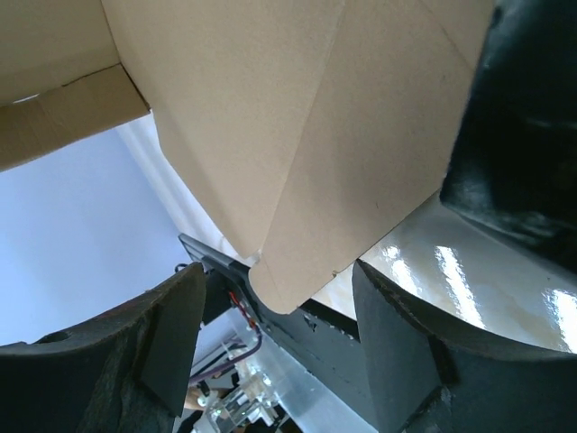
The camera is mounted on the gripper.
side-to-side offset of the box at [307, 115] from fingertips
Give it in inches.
0.5 inches to the right
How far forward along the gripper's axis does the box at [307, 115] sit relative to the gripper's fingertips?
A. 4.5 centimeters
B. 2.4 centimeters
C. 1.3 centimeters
A.
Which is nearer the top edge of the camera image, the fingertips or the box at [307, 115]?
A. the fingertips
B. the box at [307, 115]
B.
